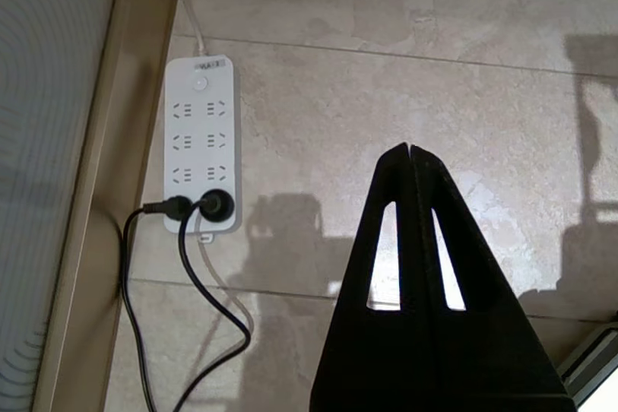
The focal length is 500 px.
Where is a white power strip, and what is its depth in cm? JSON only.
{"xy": [202, 160], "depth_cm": 60.8}
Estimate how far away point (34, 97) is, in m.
0.439
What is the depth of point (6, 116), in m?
0.408
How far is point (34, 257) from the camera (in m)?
0.459
